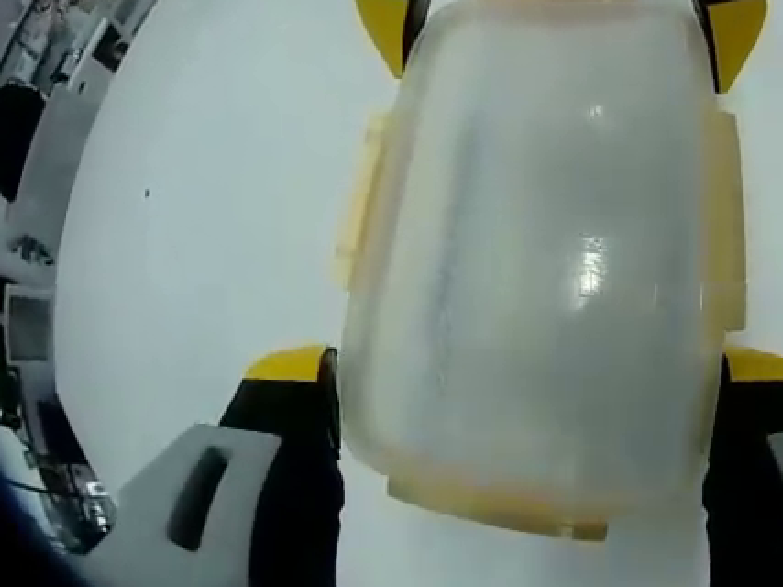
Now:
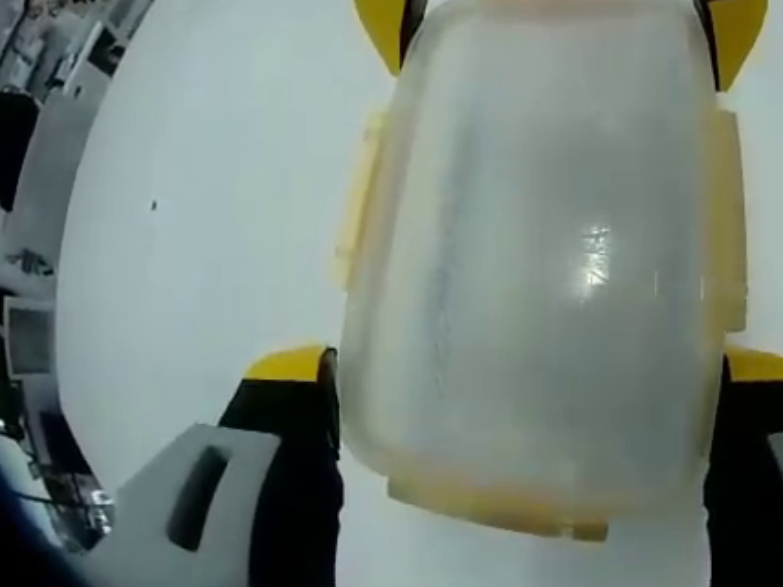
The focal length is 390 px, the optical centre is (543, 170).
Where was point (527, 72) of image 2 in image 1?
[441, 69]
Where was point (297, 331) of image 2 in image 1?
[257, 303]
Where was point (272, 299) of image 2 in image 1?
[239, 275]
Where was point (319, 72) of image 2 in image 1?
[292, 72]
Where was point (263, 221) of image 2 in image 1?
[236, 205]
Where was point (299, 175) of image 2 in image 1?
[268, 164]
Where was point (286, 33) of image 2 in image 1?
[268, 36]
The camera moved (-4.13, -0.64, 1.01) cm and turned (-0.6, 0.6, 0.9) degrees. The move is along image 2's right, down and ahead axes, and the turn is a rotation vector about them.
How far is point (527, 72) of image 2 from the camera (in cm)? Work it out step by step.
In image 1: (441, 69)
Lens distortion: small
Corrected for the turn = (441, 69) rotated by (0.6, -0.6, -0.9) degrees = (435, 66)
Parallax in x = 435 - 527 = -92 px
Pixels from centre = 435 - 543 = -108 px
Depth = (focal length · move right - pixels from centre · move ahead) / parallax = (390 · (-4.13) - (-108) · 1.01) / (-92) = (-1610.7 - (-109.08)) / (-92) = -1501.62 / (-92) = 16.3 cm
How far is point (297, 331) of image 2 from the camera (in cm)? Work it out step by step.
In image 1: (257, 303)
Lens distortion: too large to triangulate
Depth ≈ 17.4 cm
